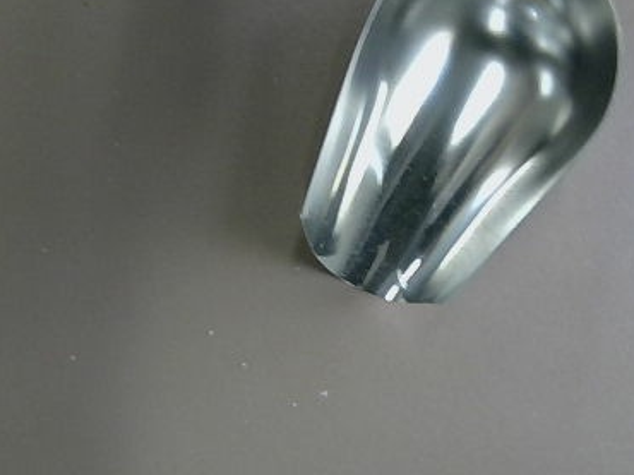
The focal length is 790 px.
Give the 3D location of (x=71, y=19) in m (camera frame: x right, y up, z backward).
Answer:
(-0.094, 0.084, -0.322)

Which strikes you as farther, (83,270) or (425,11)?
(83,270)

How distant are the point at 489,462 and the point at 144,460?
144 mm

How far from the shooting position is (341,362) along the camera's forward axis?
328mm

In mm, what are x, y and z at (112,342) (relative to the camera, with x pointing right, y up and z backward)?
(-81, -42, -321)

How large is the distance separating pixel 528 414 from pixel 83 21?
0.796ft

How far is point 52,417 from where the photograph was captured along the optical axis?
318mm

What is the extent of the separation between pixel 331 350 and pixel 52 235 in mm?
119

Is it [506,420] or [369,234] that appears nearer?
[369,234]

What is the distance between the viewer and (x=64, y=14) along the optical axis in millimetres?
322

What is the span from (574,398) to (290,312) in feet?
0.43

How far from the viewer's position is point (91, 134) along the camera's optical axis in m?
0.32

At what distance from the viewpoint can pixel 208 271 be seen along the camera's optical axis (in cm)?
32.4

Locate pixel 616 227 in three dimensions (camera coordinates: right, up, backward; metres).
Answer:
(0.131, 0.005, -0.339)

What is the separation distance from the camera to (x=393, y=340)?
33.0 cm

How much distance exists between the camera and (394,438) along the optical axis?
0.33 metres

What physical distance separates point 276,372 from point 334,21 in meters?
0.15

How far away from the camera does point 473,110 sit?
0.31 m

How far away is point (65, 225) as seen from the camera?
0.32 metres

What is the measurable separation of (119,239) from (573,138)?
0.598 ft

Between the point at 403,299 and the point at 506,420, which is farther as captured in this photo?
the point at 506,420
